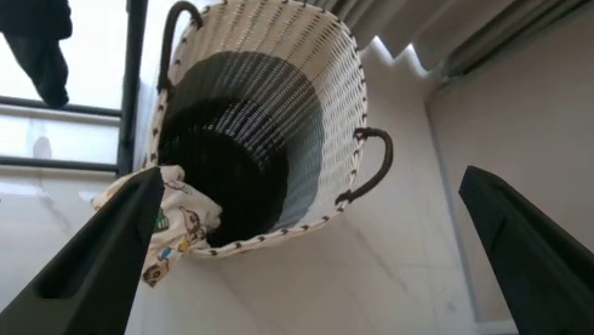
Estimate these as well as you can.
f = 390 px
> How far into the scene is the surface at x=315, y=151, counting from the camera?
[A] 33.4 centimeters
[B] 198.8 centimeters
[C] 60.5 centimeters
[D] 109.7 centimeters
D
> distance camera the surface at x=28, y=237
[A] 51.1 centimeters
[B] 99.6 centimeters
B
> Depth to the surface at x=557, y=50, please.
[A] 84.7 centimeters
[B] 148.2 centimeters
B
